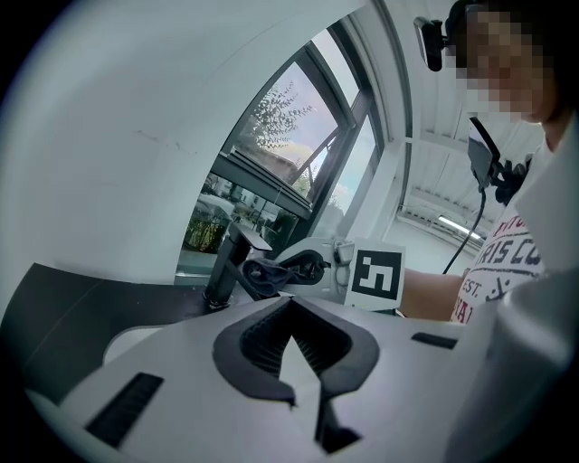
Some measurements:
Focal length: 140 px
The dark grey cloth measures 4.7 cm across.
Seen from the camera, the dark grey cloth lies at a depth of 18.4 cm.
